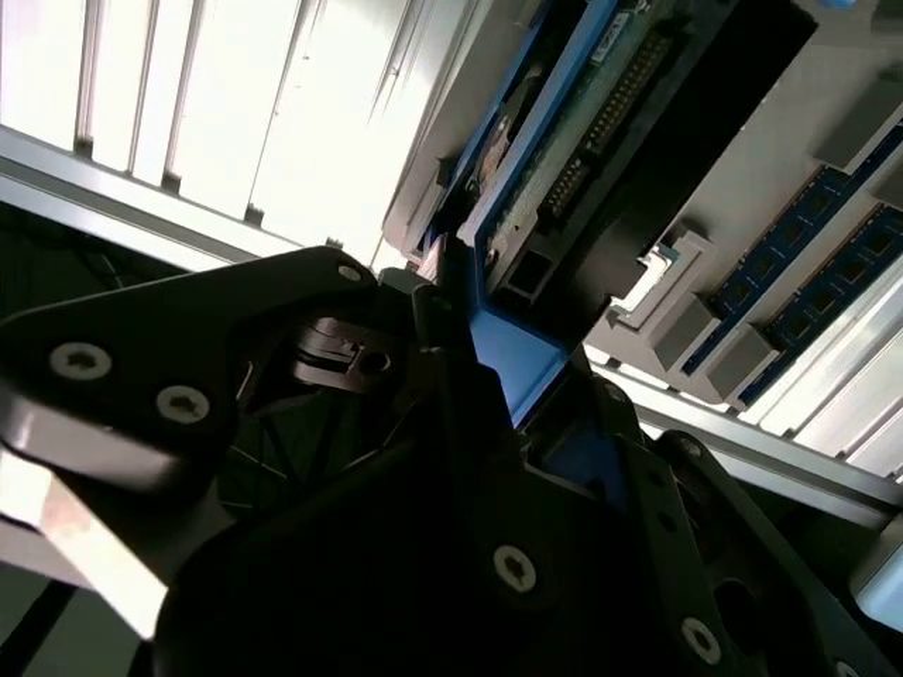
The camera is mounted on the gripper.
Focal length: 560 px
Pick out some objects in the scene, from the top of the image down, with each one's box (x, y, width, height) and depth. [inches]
- blue RAM module: [681, 123, 222, 252]; 9.1 in
- blue RAM module: [739, 206, 164, 199]; 9.4 in

